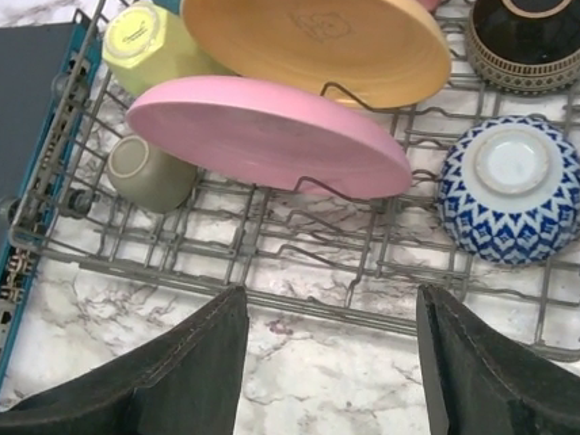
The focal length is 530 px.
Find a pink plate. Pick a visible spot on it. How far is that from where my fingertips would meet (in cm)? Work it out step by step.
Where the fingertips would meet: pixel (334, 300), depth ~ 14.9 cm
Pink plate: pixel (271, 136), depth ~ 38.3 cm
Forward = object depth - fingertip depth = 38.3 - 14.9 = 23.4 cm
Right of the fingertips ~ -5.4 cm
Down from the fingertips ~ -8.7 cm
Total distance = sqrt(forward**2 + right**2 + down**2) = sqrt(23.4**2 + (-5.4)**2 + (-8.7)**2) = 25.5 cm
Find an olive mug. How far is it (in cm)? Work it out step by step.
Pixel: (151, 170)
Edge pixels: (110, 156), (186, 197)
Apparent size = sqrt((186 - 110)**2 + (197 - 156)**2) = 86 px
Actual size ~ 7.2 cm
Depth = focal length * actual size / apparent size = 530 * 7.2 / 86 = 44.4 cm
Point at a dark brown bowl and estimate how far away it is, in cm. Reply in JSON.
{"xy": [537, 26], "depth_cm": 39.3}
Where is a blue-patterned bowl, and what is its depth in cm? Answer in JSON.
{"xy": [514, 191], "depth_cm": 35.6}
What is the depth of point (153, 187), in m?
0.456
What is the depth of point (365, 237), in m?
0.443
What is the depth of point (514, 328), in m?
0.396
